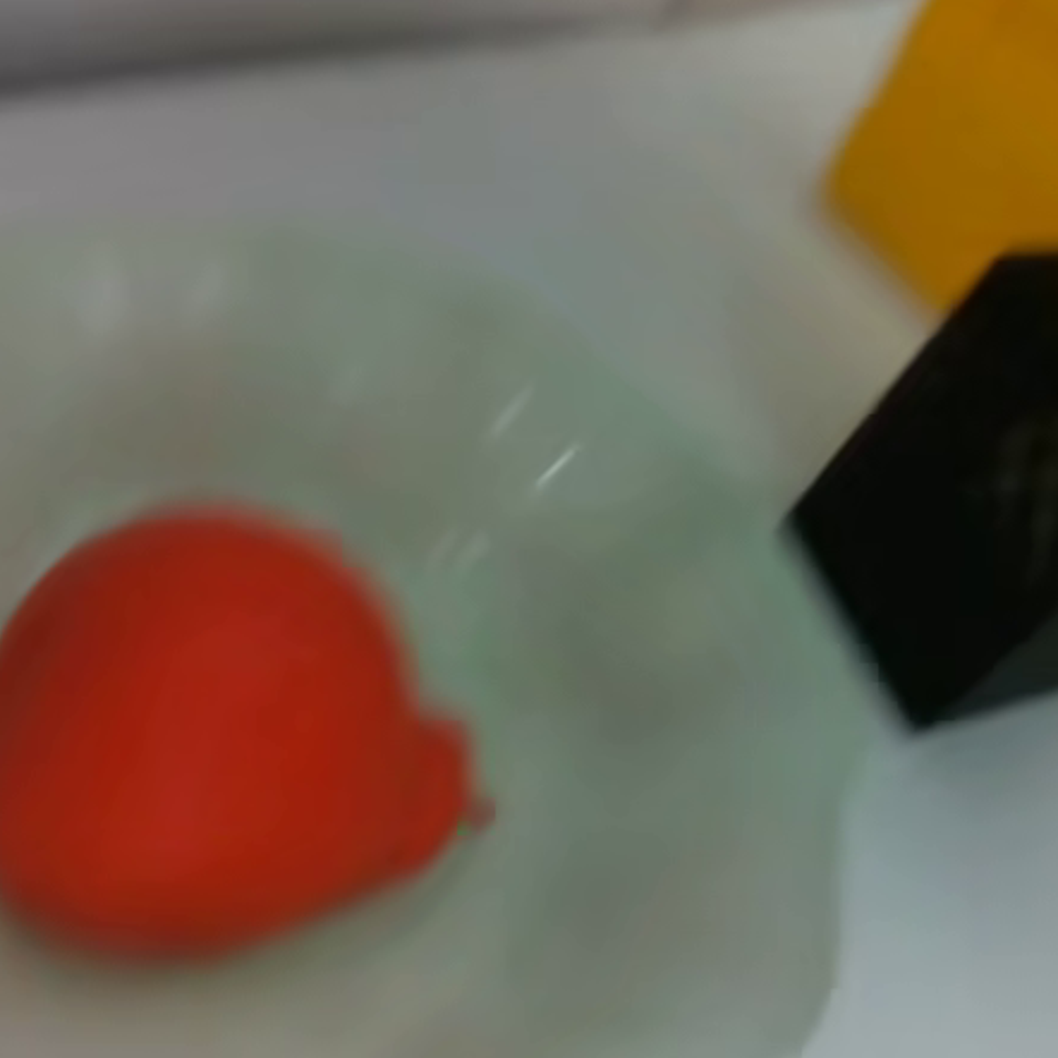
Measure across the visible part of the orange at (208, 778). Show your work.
Actual span ≈ 7.8 cm
Endpoints: (94, 539), (281, 932)
Span in the image = sqrt((281 - 94)^2 + (932 - 539)^2) = 435 px
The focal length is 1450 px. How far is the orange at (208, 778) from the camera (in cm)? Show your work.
Depth = focal length * actual span / span in the image = 1450 * 7.8 / 435 = 26.0 cm
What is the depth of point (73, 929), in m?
0.249
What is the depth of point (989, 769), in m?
0.384
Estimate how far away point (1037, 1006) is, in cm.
34.6
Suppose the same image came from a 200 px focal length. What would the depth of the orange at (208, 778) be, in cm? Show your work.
Depth = focal length * actual span / span in the image = 200 * 7.8 / 435 = 3.6 cm
